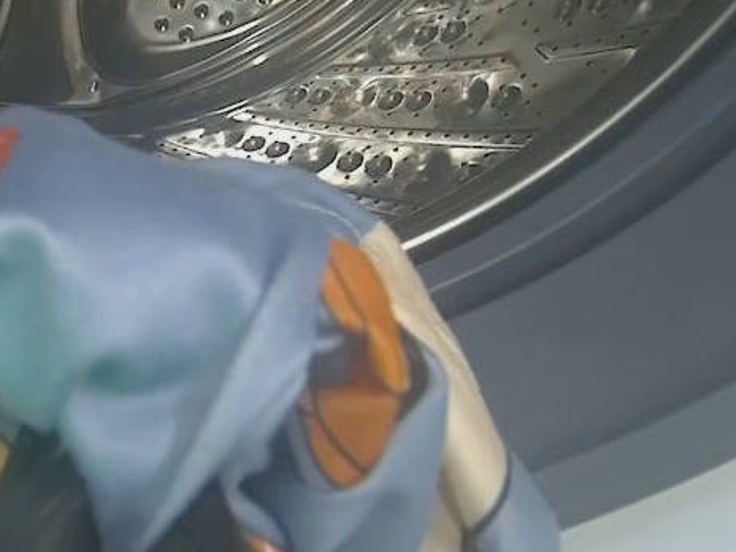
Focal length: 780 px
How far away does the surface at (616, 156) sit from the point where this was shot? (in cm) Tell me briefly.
In camera coordinates, the surface at (616, 156) has a depth of 20.9cm.

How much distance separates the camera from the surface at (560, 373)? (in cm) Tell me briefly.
The surface at (560, 373) sits 19.3cm from the camera.

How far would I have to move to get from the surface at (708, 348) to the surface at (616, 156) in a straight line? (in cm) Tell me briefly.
From the surface at (708, 348) to the surface at (616, 156) it is 5.0cm.

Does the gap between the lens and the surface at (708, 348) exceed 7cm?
Yes.

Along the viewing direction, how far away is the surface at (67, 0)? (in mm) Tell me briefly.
The camera is separated from the surface at (67, 0) by 395mm.

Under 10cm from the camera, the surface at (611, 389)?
No.

